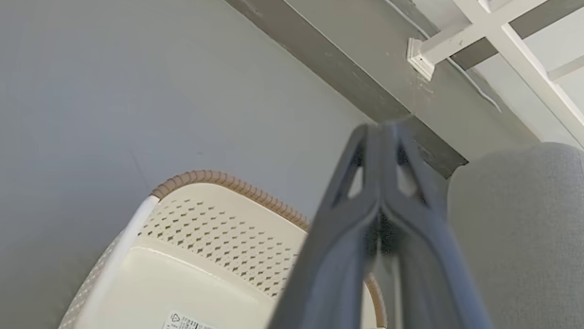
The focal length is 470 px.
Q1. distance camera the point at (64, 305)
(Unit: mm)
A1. 461 mm

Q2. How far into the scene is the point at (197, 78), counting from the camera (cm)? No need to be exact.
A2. 63 cm

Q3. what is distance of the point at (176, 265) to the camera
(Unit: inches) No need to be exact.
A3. 21 in

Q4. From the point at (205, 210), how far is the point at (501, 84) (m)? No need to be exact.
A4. 0.89 m

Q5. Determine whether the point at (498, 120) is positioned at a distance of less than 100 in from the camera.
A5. Yes

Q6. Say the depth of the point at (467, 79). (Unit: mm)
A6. 1008 mm

